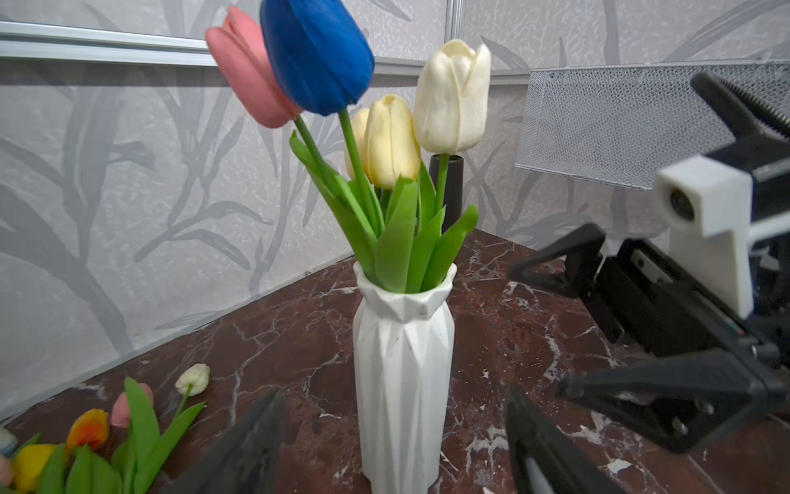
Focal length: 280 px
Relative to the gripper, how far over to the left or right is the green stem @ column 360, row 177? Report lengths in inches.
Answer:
left by 0.6 inches
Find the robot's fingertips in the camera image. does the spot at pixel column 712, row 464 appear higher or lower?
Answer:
lower
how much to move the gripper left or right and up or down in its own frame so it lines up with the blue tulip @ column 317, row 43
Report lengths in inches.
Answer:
left by 0.9 inches and up by 4.0 inches
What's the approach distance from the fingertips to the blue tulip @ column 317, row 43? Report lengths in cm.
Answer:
4.8 centimetres
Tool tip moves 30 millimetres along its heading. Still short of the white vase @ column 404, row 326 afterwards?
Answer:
yes
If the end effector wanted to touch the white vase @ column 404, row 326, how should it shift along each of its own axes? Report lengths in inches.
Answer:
right by 0.3 inches, down by 1.4 inches and forward by 3.1 inches
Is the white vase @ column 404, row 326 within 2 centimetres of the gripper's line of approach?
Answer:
no
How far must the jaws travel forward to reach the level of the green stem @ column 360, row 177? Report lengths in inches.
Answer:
3.1 inches
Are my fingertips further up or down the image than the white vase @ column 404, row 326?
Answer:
down
